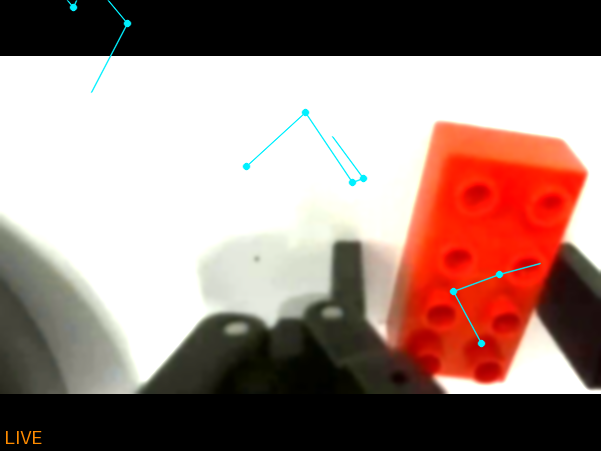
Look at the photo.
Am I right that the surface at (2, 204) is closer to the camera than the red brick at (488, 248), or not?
Nope
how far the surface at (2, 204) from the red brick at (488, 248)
~12.2 centimetres
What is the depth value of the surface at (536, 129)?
~13.9 centimetres
